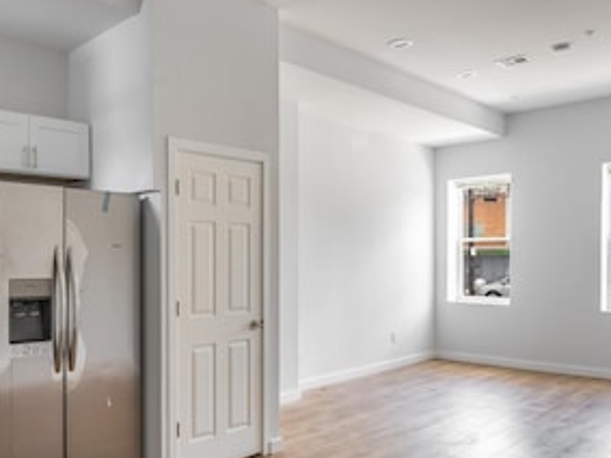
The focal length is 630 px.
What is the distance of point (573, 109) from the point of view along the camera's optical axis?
7.85 m

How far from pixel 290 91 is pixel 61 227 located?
9.75 feet

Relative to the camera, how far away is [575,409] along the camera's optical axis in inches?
238

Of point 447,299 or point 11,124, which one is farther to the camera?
point 447,299

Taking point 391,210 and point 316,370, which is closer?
point 316,370

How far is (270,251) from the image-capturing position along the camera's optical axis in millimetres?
4437

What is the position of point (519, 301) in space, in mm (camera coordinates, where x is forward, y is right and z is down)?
(8049, 2412, 879)

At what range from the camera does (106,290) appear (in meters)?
3.49

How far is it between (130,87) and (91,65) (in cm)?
51

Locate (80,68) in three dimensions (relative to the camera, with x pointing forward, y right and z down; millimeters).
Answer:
(4153, -1544, -1102)

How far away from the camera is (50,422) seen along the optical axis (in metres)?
3.18

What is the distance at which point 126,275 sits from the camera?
360cm

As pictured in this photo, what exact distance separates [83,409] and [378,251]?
15.7 ft

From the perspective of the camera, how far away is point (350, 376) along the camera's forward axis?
699 cm

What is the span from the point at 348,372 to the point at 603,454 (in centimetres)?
275

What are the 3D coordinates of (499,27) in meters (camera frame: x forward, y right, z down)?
(5.23, 1.38, -1.50)

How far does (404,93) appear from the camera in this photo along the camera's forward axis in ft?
20.7

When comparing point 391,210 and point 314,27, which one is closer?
point 314,27

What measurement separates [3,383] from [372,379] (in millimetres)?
4707

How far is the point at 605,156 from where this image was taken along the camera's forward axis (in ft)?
25.1

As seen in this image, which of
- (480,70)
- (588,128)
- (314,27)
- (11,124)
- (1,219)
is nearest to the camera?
(1,219)

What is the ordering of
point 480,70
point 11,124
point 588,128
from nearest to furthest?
point 11,124 → point 480,70 → point 588,128

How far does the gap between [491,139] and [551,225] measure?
1.26 meters
